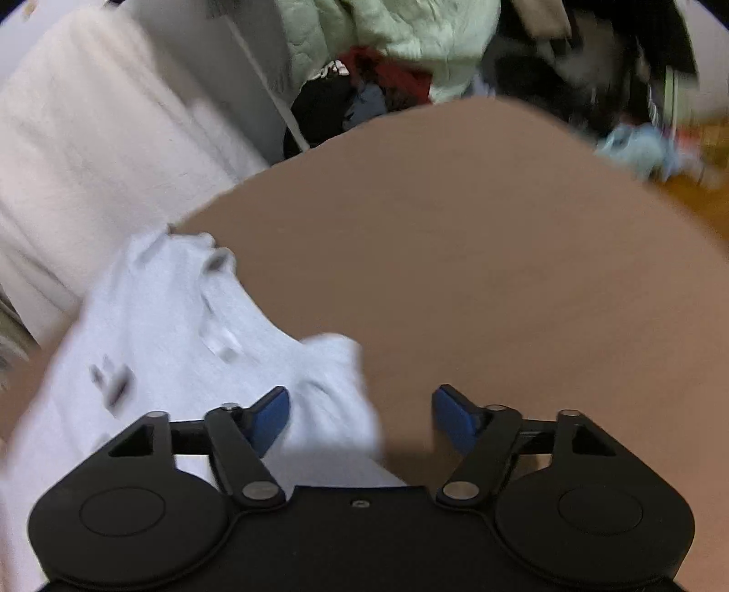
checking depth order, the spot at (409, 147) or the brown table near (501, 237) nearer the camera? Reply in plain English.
The spot at (409, 147) and the brown table near (501, 237) differ in depth, and the closer of them is the brown table near (501, 237).
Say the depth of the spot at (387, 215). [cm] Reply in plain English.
Relative to the camera, the spot at (387, 215) sits at a depth of 29.1 centimetres.
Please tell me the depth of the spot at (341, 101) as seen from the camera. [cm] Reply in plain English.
Along the camera's viewing axis, the spot at (341, 101) is 66.3 centimetres out.
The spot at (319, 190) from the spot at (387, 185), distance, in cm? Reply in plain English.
The straight-line distance between the spot at (319, 190) and the spot at (387, 185) is 8.3 centimetres.
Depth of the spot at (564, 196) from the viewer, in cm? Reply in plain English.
The spot at (564, 196) sits 23.6 centimetres from the camera.
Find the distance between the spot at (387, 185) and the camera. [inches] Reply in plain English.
The distance from the camera to the spot at (387, 185) is 12.6 inches.
